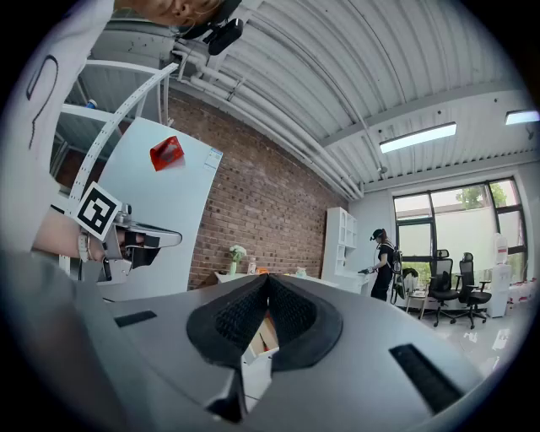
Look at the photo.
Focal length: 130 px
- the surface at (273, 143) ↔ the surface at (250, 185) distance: 0.8 m
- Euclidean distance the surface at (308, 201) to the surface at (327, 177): 0.7 m
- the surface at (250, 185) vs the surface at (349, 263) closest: The surface at (250, 185)
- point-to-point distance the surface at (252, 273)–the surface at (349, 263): 2.5 m
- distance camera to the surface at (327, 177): 2.3 m
